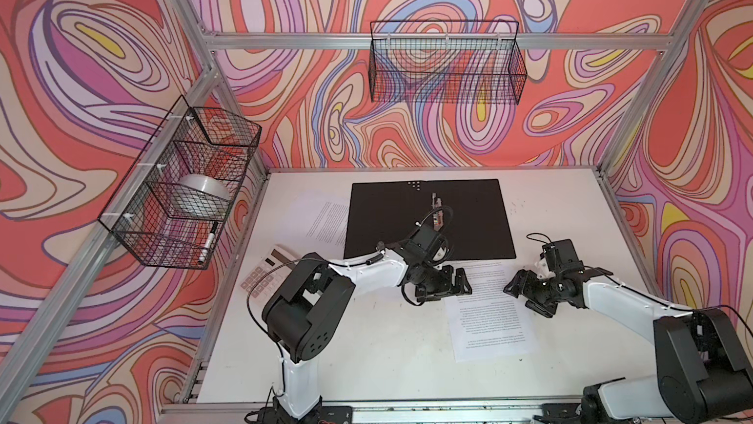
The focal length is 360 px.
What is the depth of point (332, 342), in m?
0.534
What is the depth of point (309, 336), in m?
0.484
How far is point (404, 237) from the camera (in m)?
1.065
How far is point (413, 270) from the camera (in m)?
0.704
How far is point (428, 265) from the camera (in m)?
0.814
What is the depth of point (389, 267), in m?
0.650
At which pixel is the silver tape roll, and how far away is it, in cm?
(199, 193), 70.4 cm
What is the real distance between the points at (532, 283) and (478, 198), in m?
0.379
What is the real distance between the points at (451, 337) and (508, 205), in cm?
47.2
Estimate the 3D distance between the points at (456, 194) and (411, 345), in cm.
49.7
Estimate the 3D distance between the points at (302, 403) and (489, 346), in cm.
44.3
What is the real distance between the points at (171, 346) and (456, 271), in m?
0.670
